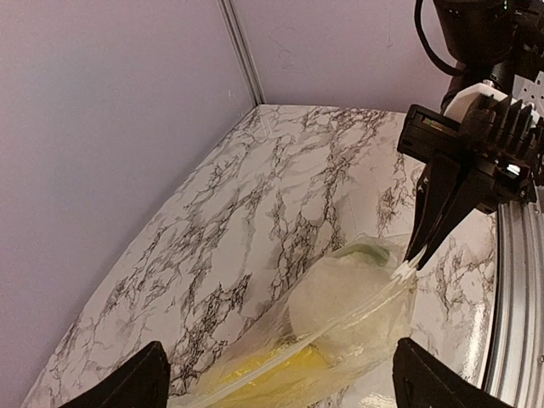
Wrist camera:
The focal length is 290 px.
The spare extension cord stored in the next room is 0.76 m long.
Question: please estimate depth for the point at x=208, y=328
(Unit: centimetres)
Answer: 41.7 centimeters.

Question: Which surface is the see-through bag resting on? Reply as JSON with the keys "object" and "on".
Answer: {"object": "see-through bag", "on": "marble-patterned tabletop"}

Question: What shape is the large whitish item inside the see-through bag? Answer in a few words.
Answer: Roughly round

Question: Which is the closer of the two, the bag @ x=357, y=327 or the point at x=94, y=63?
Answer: The bag @ x=357, y=327.

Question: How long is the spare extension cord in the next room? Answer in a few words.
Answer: 0.76 m

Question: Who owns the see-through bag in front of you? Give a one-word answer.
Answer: Unknown

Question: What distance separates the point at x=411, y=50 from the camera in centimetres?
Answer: 58.8 centimeters.

